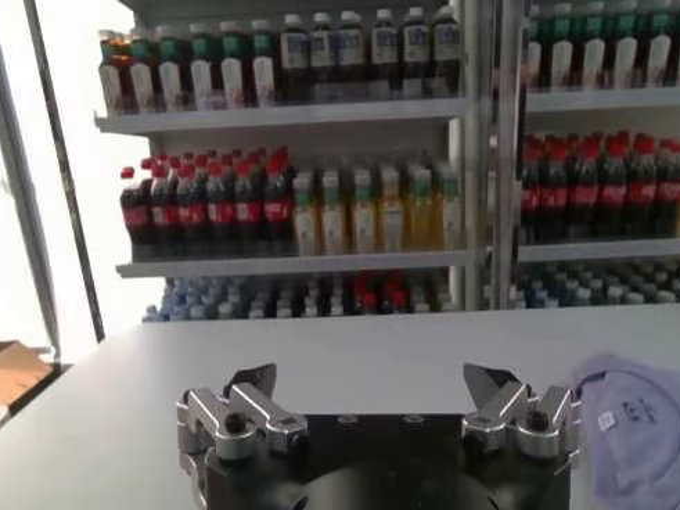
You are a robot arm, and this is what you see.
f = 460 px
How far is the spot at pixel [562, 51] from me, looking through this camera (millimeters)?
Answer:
Around 1039 mm.
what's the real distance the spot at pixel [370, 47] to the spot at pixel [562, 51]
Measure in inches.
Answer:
Close to 17.5 in.
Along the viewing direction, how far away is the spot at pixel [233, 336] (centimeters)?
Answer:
About 59.0 cm.
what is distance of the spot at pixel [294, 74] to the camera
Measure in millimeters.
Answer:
Around 1067 mm.
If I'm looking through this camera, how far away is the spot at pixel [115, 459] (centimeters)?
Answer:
I'd say 38.4 cm.
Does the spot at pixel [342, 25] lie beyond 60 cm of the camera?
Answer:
Yes
